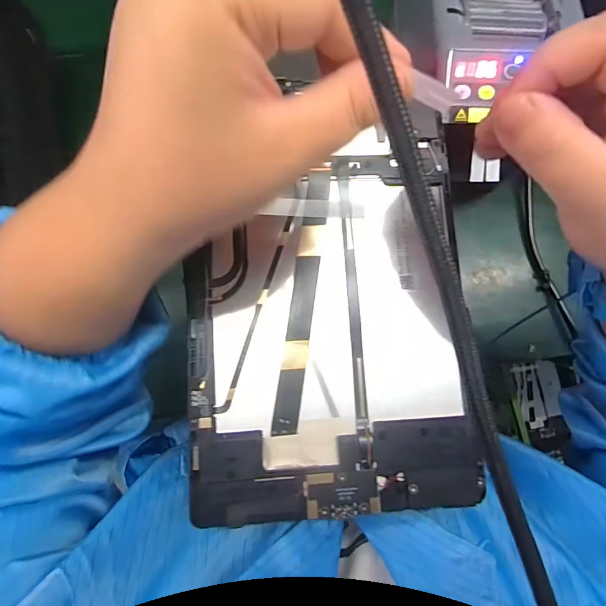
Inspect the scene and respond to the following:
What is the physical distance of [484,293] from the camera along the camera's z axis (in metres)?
0.37

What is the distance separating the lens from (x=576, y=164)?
0.419 ft

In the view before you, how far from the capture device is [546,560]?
197 mm

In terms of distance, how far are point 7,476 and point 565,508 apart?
0.29m

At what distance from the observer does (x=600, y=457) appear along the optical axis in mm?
260

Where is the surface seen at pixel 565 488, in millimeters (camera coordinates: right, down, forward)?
(153, 108, 222)

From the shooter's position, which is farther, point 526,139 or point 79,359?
point 79,359

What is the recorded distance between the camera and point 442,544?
201 mm

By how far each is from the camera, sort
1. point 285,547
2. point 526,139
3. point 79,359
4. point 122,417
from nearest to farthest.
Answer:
point 526,139
point 79,359
point 285,547
point 122,417

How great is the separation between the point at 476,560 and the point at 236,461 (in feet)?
0.43

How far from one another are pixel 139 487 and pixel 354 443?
118 mm

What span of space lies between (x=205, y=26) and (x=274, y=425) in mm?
163

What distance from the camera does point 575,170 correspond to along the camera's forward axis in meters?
0.13

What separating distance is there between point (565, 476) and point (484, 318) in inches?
6.40

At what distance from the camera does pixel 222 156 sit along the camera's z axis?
4.25 inches

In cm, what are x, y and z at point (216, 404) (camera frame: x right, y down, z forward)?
(-4.3, 5.0, 19.1)

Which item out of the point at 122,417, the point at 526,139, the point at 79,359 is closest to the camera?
the point at 526,139

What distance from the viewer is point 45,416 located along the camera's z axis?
0.15 meters

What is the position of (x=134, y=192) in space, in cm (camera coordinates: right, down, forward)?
(-5.0, -3.2, 11.2)

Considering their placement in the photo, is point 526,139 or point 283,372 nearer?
point 526,139

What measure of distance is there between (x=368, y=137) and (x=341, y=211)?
48 mm

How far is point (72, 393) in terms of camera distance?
15.0cm

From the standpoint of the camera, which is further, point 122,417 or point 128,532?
point 122,417
